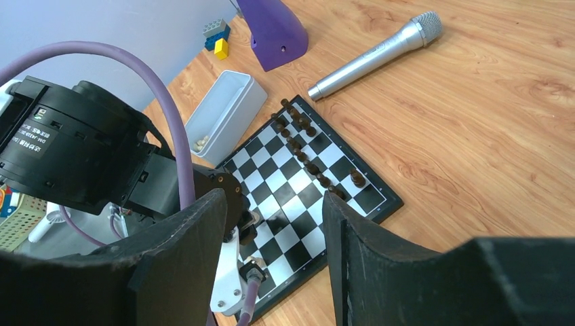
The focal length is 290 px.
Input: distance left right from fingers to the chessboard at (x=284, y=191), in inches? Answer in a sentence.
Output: Measured left/right from the fingertips, the chessboard at (x=284, y=191) sits 0.2 inches to the right.
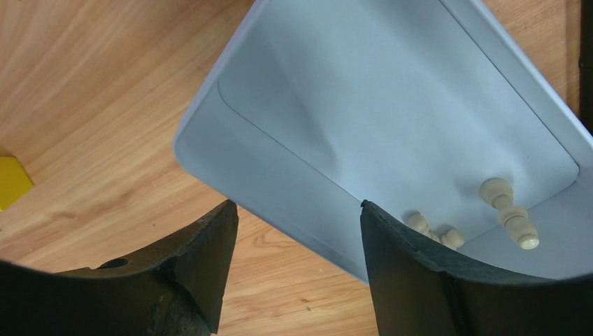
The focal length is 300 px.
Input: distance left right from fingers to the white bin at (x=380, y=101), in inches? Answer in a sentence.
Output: Measured left/right from the fingertips, the white bin at (x=380, y=101) sits 1.6 inches to the right.
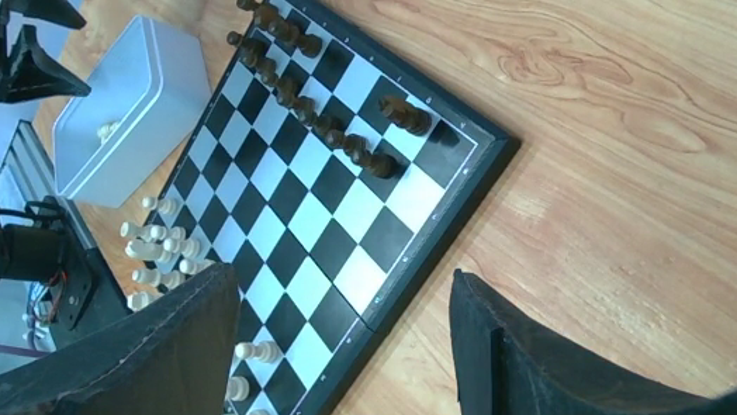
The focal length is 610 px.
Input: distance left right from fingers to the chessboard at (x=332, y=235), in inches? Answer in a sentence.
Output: Measured left/right from the fingertips, the chessboard at (x=332, y=235) sits 0.7 inches to the left.
